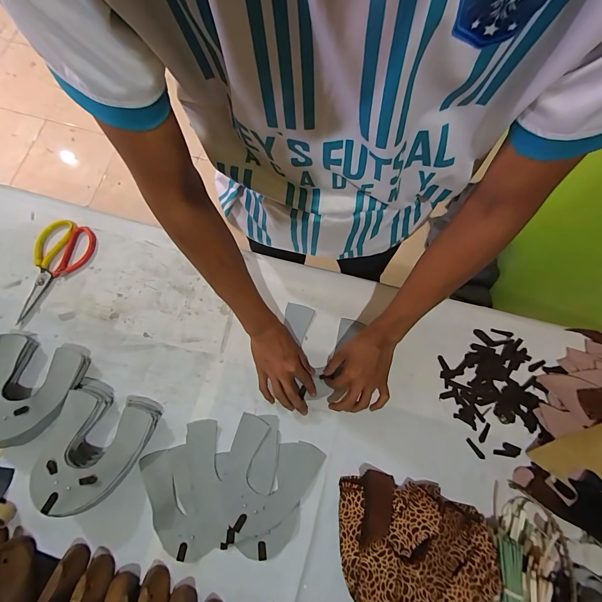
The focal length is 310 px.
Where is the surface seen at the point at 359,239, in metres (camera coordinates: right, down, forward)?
(0.083, -0.088, 0.445)

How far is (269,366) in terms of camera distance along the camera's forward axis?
0.515 m

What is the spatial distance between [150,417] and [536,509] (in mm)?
655

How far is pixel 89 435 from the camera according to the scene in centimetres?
53.5

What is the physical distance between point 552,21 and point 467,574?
2.132 ft

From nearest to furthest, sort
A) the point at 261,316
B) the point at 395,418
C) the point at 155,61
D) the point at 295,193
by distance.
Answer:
the point at 155,61
the point at 295,193
the point at 261,316
the point at 395,418

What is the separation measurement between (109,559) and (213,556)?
6.42 inches

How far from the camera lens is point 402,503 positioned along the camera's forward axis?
0.510m

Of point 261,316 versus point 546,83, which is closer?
point 546,83

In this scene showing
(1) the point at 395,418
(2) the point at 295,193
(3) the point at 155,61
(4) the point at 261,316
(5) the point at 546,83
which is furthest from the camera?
(1) the point at 395,418

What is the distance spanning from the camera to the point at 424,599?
0.458m

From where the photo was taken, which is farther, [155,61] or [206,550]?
[206,550]

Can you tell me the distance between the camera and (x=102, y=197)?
150.6cm

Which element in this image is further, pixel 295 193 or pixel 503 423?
pixel 503 423

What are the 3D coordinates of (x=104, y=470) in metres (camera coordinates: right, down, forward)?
(-0.303, 0.260, 0.483)

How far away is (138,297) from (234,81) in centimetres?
48.7

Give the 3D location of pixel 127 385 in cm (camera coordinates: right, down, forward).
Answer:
(-31.2, 15.3, 56.4)

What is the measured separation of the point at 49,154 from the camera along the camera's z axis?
154.7 cm

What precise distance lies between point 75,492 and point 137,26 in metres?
0.575

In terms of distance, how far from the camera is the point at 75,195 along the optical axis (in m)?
1.485

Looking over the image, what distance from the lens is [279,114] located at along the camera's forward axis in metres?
0.247

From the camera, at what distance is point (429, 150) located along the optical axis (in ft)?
0.932

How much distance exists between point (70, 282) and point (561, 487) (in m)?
0.948
